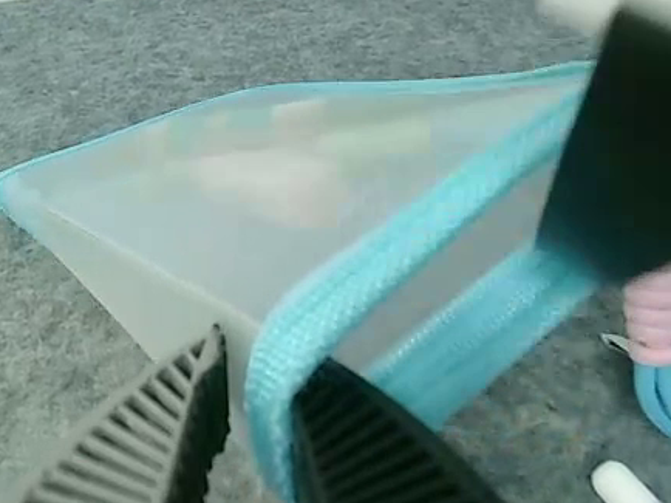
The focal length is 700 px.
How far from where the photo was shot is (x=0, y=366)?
229mm

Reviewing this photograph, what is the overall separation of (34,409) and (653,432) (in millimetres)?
190

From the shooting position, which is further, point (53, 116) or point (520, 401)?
point (53, 116)

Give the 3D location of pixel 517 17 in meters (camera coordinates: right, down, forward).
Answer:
(0.099, -0.127, 0.380)

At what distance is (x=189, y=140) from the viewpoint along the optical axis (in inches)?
10.63

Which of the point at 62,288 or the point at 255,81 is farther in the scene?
the point at 255,81

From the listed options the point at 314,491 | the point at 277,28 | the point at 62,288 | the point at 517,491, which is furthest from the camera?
the point at 277,28

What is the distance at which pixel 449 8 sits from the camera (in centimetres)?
38.6

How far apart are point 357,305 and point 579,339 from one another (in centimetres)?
15.0

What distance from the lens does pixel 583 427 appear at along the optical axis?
0.218 metres

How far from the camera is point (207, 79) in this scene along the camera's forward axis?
0.341 meters

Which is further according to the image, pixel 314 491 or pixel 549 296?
pixel 549 296

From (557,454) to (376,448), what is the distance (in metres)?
0.133

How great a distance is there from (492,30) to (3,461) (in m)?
0.305

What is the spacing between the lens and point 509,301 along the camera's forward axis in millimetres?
133

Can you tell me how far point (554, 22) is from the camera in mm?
377

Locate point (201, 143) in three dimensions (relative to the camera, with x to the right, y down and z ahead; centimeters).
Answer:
(-5.2, -4.2, 26.7)

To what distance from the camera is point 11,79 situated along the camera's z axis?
34.1 centimetres

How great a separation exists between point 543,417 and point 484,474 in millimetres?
28

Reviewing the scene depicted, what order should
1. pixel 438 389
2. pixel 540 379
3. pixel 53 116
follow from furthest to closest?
1. pixel 53 116
2. pixel 540 379
3. pixel 438 389

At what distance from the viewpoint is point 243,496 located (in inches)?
7.95

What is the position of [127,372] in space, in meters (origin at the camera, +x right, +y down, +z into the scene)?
(-0.068, 0.039, 0.228)

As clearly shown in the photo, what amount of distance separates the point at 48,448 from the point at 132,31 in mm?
241
